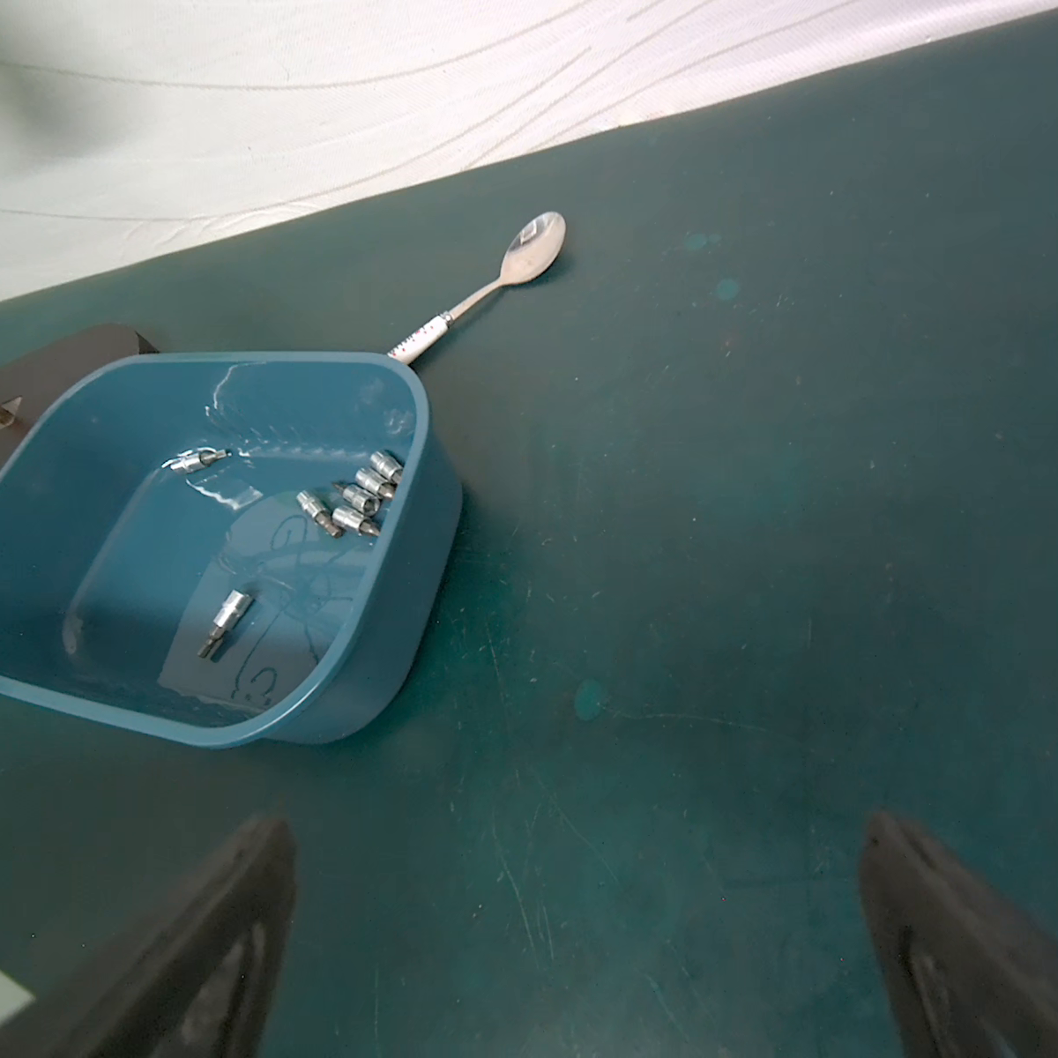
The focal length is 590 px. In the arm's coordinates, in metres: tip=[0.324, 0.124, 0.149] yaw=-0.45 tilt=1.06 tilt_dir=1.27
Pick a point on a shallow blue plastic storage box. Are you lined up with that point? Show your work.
Shallow blue plastic storage box: at (93, 563)
Going straight down, the gripper lands at: (659, 901)
Gap right in the picture ≈ -0.309 m
Gap up in the picture ≈ 0.153 m
Picture right, in the arm's axes = (cos(yaw), sin(yaw)) = (cos(-0.45), sin(-0.45)) = (0.900, -0.435)
Picture up, in the arm's axes = (-sin(yaw), cos(yaw)) = (0.435, 0.900)
Move = gap right × picture right + gap up × picture up = -0.309 × (0.900, -0.435) + 0.153 × (0.435, 0.900) = (-0.212, 0.272) m
New position = tip + move = (0.324, 0.124) + (-0.212, 0.272) = (0.112, 0.396) m
Length of the move = √((-0.212)² + 0.272²) = 0.345 m
Lined up (within 0.02 m)? 0.345 ≥ 0.02, so no
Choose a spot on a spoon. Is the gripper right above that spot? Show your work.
Spoon: at (540, 240)
Going straight down, the gripper lands at: (659, 901)
Gap right in the picture ≈ -0.046 m
Gap up in the picture ≈ 0.337 m
Picture right, in the arm's axes = (cos(yaw), sin(yaw)) = (cos(-0.45), sin(-0.45)) = (0.900, -0.435)
Picture up, in the arm's axes = (-sin(yaw), cos(yaw)) = (0.435, 0.900)
Move = gap right × picture right + gap up × picture up = -0.046 × (0.900, -0.435) + 0.337 × (0.435, 0.900) = (0.105, 0.323) m
New position = tip + move = (0.324, 0.124) + (0.105, 0.323) = (0.429, 0.447) m
Length of the move = √(0.105² + 0.323²) = 0.340 m
Lined up (within 0.02 m)? 0.340 ≥ 0.02, so no
